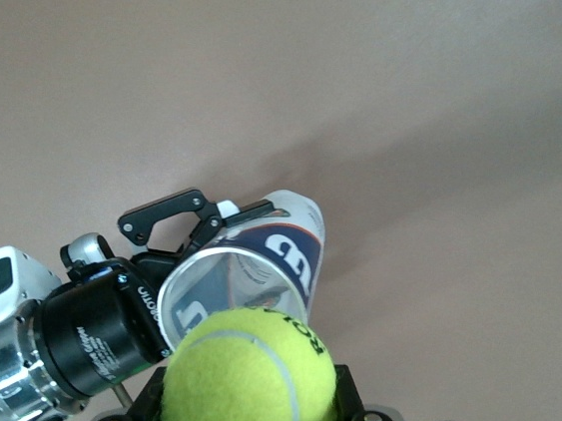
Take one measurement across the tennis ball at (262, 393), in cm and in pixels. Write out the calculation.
Real size ~ 5.8 cm
Edges: (164, 393), (333, 393)
Size in the image = 333 - 164 = 169 px
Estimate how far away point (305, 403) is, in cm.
12.5
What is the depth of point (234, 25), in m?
0.363
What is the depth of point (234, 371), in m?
0.125
